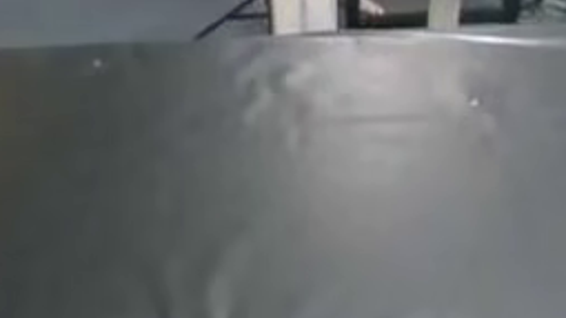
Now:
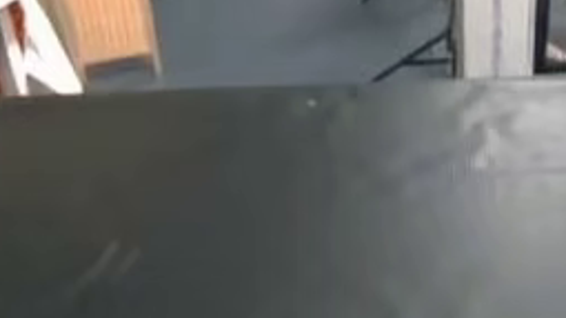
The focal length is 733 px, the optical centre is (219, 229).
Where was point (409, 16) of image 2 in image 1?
out of view
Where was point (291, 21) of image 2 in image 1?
out of view
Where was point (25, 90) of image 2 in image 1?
out of view
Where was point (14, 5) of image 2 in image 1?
out of view
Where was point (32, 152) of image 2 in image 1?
out of view
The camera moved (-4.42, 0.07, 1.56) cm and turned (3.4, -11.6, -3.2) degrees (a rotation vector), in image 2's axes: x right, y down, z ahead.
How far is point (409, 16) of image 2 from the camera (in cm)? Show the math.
In image 1: out of view, so can't triangulate
Depth ≈ 301.2 cm
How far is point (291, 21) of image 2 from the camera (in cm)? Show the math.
In image 1: out of view, so can't triangulate
Depth ≈ 318.1 cm
